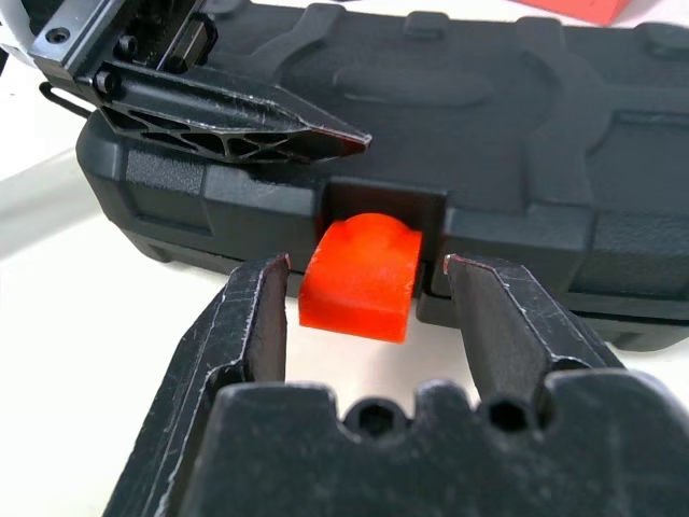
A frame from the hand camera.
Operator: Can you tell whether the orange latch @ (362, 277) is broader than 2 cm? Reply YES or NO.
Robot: YES
